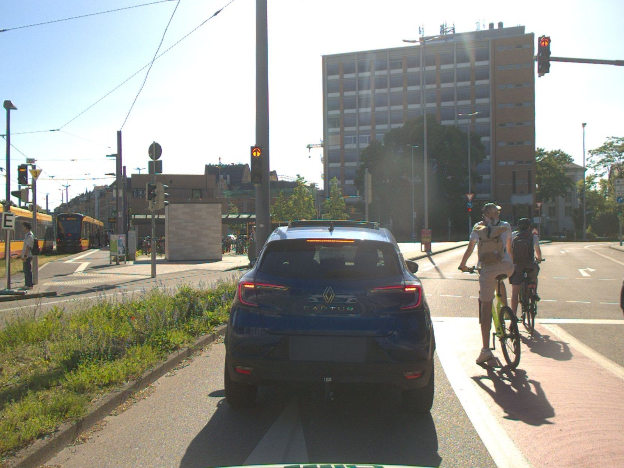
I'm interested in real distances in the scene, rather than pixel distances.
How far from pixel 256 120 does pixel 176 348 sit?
8004mm

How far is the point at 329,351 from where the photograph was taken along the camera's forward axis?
16.6ft

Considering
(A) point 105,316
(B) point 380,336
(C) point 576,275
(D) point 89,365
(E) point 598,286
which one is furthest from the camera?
(C) point 576,275

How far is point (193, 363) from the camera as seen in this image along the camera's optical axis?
723 cm

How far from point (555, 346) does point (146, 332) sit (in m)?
5.41

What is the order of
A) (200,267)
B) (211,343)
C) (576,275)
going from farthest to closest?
(200,267) > (576,275) > (211,343)

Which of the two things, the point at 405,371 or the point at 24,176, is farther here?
the point at 24,176

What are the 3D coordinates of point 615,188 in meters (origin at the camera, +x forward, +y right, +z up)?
(51.50, 24.57, 3.53)

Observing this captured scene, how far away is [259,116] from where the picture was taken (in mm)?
14339

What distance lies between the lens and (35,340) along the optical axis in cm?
750

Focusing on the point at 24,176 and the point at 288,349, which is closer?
the point at 288,349

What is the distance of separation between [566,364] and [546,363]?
216 mm

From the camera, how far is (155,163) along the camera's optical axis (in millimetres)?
22174

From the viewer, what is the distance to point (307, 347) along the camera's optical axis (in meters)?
4.98

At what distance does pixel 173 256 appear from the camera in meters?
31.9

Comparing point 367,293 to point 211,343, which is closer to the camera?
point 367,293

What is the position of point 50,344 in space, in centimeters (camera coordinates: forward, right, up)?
(741, -310, -125)

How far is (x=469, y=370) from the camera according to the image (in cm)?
702

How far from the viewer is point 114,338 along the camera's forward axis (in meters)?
7.03

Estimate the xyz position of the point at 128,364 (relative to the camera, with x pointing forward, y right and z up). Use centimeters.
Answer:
(626, -183, -124)

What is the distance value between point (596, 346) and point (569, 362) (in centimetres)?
142

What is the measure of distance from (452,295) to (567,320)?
4.19 meters

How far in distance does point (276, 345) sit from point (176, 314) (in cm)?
397
